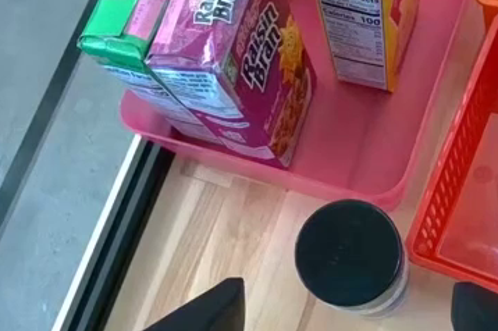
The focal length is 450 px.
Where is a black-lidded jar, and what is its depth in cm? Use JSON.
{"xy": [349, 255], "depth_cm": 18.2}
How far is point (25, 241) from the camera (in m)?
1.336
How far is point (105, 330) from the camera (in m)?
0.320
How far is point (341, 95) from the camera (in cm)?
32.4
